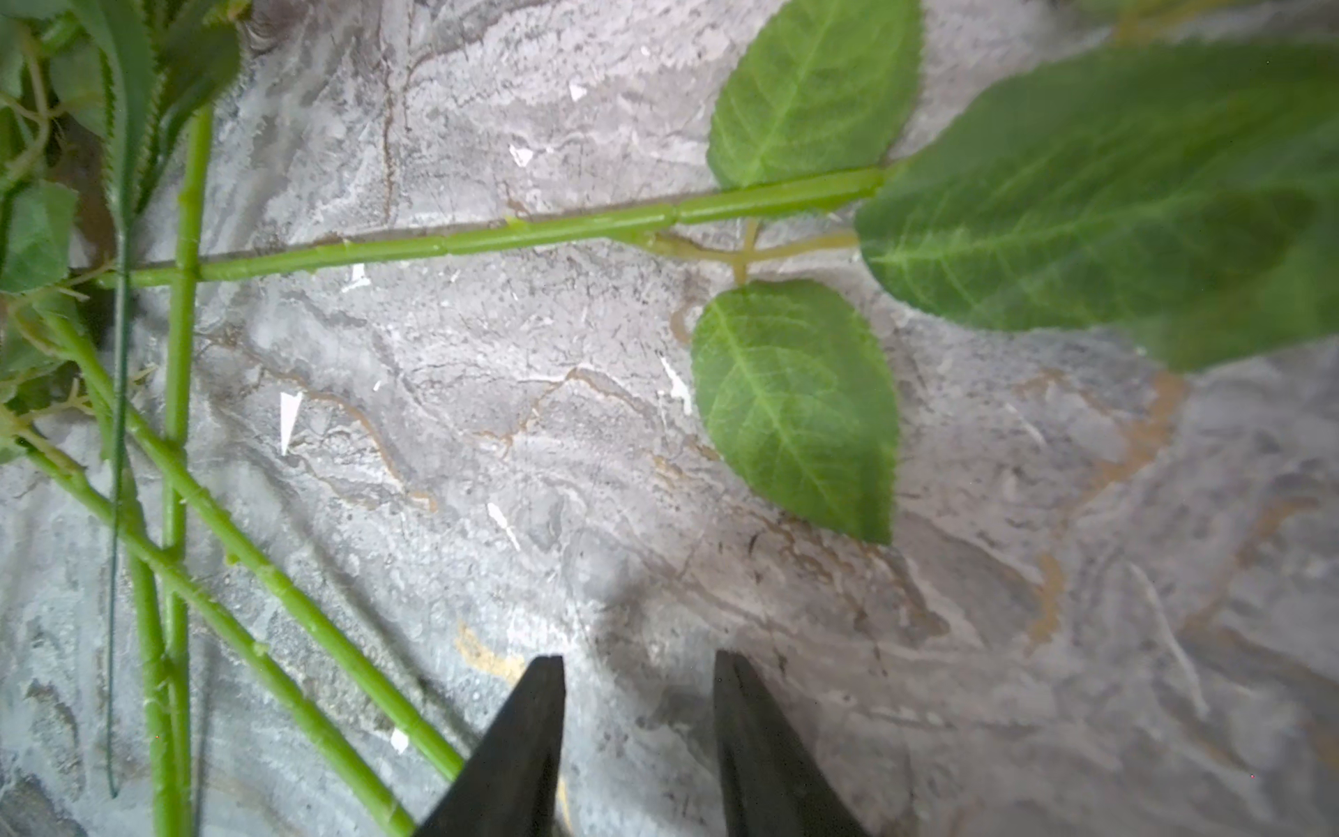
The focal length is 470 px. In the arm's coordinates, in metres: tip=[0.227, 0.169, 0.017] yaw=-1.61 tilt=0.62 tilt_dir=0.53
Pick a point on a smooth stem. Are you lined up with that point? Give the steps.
Smooth stem: pixel (374, 794)
Going straight down, the gripper lands at: (662, 658)
Error right in the image: about -0.069 m
Error up in the image: about -0.037 m
Image right, in the arm's axes = (cos(yaw), sin(yaw)) = (cos(-1.61), sin(-1.61)) = (-0.039, -0.999)
Image up, in the arm's axes = (-sin(yaw), cos(yaw)) = (0.999, -0.039)
Move = error right * image right + error up * image up = -0.069 * (-0.039, -0.999) + (-0.037) * (0.999, -0.039) = (-0.034, 0.070) m
New position = tip + move = (0.227, 0.169) + (-0.034, 0.070) = (0.193, 0.239) m
Distance to move = sqrt((-0.034)^2 + 0.070^2) = 0.078 m
Lined up (within 0.02 m)? 0.078 >= 0.02, so no
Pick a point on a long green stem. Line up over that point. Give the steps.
Long green stem: pixel (178, 620)
Going straight down, the gripper lands at: (662, 658)
Error right in the image: about -0.158 m
Error up in the image: about -0.010 m, after correcting for the viewing angle (in raw pixels, the point is above the landing spot)
Image right, in the arm's axes = (cos(yaw), sin(yaw)) = (cos(-1.61), sin(-1.61)) = (-0.039, -0.999)
Image up, in the arm's axes = (-sin(yaw), cos(yaw)) = (0.999, -0.039)
Move = error right * image right + error up * image up = -0.158 * (-0.039, -0.999) + (-0.010) * (0.999, -0.039) = (-0.004, 0.158) m
New position = tip + move = (0.227, 0.169) + (-0.004, 0.158) = (0.223, 0.327) m
Distance to move = sqrt((-0.004)^2 + 0.158^2) = 0.158 m
Already lined up (within 0.02 m)? 0.158 >= 0.02, so no
